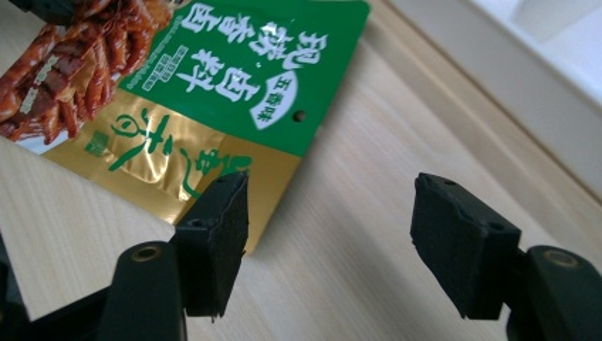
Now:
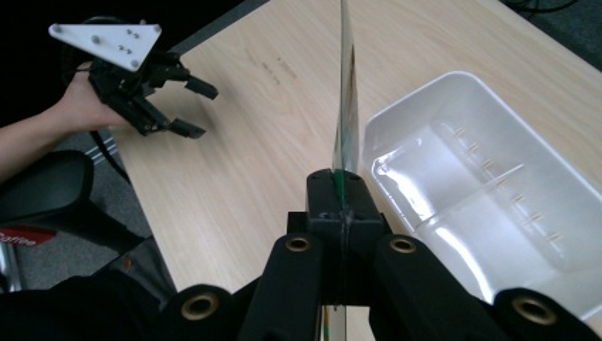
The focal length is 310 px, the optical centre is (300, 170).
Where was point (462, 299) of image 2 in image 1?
on the gripper
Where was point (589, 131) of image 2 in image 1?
out of view
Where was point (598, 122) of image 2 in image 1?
out of view
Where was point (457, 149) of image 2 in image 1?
out of view
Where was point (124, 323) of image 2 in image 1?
out of view
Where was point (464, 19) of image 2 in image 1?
out of view
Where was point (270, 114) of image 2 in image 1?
out of view
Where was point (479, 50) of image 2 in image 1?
out of view
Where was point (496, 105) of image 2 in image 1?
out of view
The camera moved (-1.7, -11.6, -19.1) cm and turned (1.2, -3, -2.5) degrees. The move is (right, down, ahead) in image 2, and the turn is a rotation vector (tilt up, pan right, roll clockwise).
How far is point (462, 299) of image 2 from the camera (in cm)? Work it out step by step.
In image 1: it moves with the camera, so can't triangulate
Estimated depth: about 5.5 cm
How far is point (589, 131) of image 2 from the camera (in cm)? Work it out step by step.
In image 1: out of view, so can't triangulate
Estimated depth: about 37.1 cm
